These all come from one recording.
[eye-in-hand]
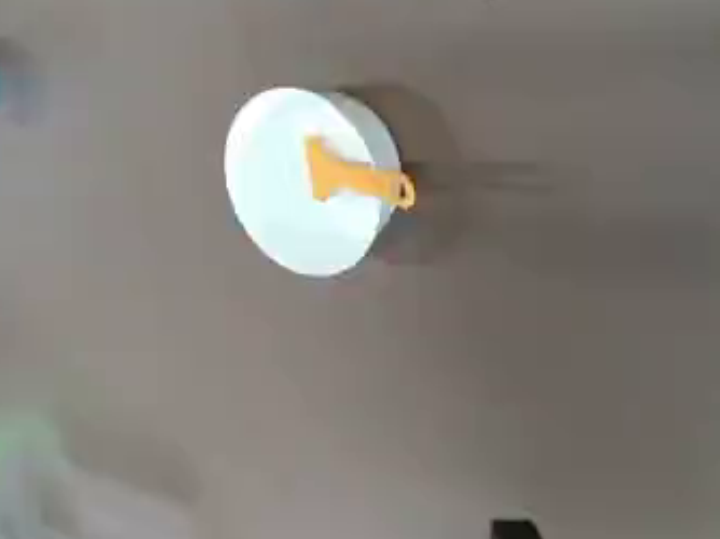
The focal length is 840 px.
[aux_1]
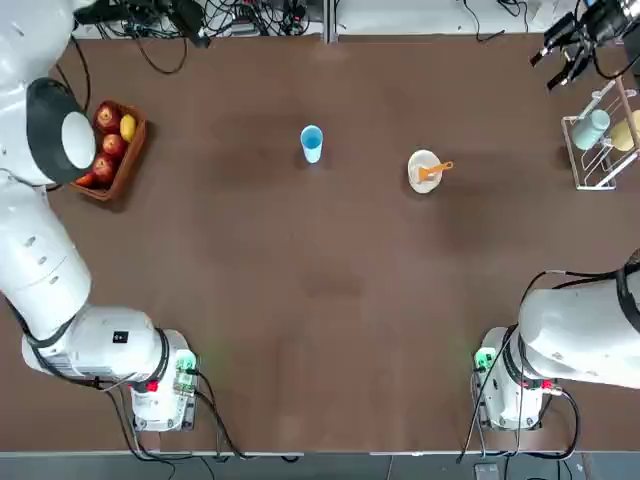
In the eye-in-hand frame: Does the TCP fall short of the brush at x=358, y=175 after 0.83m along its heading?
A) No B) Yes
A
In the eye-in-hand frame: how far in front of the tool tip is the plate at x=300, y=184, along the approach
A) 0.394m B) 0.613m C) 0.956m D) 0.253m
A
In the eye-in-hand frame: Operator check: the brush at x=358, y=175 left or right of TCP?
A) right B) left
A
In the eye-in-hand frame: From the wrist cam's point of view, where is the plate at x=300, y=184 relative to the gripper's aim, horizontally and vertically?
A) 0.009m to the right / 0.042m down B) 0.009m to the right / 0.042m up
B
